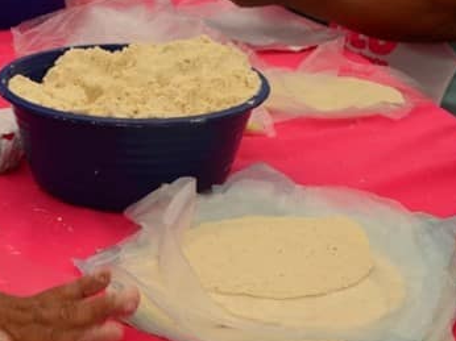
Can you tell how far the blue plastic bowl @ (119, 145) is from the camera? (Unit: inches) 52.3
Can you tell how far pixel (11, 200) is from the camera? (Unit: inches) 55.9
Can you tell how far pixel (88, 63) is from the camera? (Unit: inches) 57.7
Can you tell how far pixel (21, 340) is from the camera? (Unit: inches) 44.4
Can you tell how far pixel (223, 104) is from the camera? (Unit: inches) 53.9
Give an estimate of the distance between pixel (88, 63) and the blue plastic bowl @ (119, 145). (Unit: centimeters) 17.2
